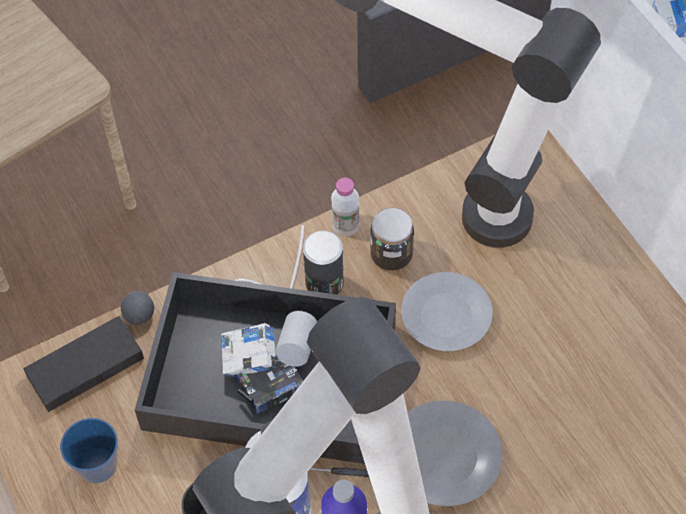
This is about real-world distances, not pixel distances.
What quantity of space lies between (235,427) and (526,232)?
633mm

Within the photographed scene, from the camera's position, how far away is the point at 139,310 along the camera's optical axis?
90.49 inches

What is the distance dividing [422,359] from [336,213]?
297 millimetres

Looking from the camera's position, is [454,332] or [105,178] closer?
[454,332]

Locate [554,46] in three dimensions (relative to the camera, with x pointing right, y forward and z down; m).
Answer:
(0.303, 1.972, -0.302)

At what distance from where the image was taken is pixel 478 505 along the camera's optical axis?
2.158 meters

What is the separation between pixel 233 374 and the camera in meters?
2.256

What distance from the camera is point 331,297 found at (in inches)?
89.63

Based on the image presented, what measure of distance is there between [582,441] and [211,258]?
4.666ft

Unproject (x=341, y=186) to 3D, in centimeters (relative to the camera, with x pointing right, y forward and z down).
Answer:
(-0.2, 233.6, -12.0)

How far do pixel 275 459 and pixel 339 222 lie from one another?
963 mm

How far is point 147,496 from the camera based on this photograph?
2175 mm

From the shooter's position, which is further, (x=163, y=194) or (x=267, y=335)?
(x=163, y=194)

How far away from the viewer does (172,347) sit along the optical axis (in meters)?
2.313

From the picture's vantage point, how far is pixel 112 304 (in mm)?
3342

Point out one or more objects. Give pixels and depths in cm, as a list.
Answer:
- can [323,262]: 226.0 cm
- plate [454,451]: 220.3 cm

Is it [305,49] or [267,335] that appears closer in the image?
[267,335]

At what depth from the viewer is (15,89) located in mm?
3113
